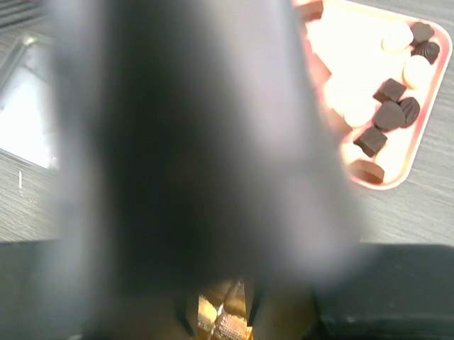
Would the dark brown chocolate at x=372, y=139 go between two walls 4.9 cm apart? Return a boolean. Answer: true
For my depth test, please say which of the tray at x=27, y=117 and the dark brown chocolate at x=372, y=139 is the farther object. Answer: the tray
